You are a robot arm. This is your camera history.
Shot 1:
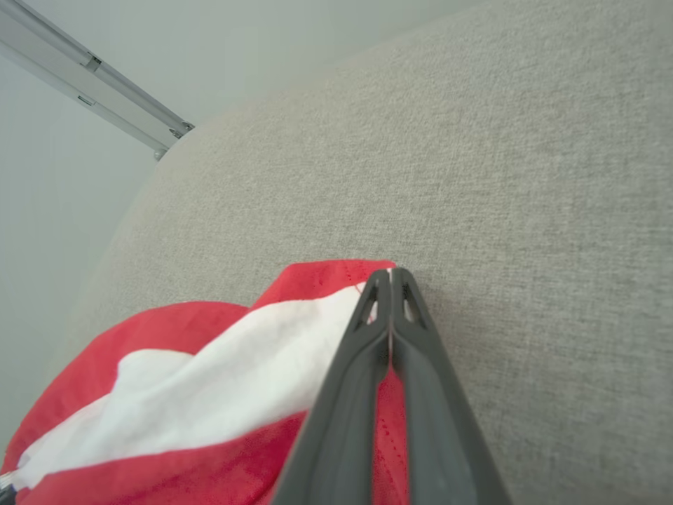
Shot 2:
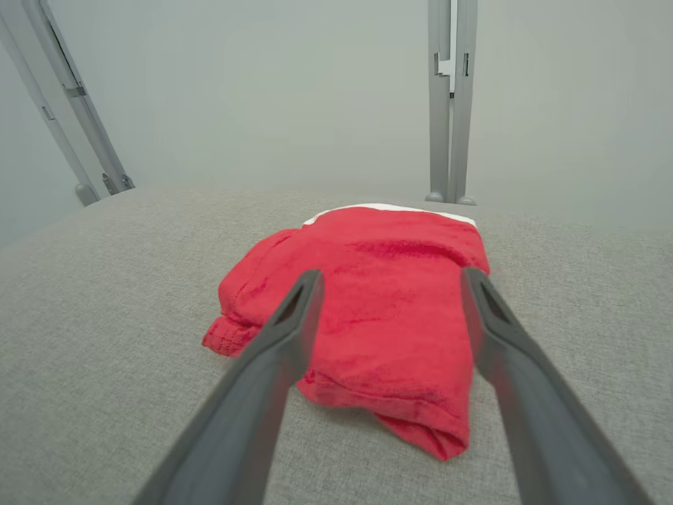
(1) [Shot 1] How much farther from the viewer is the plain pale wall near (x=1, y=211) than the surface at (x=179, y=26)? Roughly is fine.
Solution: 12cm
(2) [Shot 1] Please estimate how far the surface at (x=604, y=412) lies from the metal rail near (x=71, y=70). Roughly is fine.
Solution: 127cm
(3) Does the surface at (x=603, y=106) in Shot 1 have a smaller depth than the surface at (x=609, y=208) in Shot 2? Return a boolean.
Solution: true
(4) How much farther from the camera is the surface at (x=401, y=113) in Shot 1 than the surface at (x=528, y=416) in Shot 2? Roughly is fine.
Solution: 14cm
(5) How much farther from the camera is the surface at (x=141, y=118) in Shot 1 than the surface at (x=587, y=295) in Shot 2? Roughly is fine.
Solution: 85cm
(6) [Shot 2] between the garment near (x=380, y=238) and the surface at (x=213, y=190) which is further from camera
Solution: the surface at (x=213, y=190)
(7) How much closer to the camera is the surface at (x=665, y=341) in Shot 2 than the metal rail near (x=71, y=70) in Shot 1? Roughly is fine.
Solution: 76cm
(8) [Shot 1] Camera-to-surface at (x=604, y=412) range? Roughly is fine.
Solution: 8cm
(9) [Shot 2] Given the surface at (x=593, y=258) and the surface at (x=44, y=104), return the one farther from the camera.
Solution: the surface at (x=44, y=104)
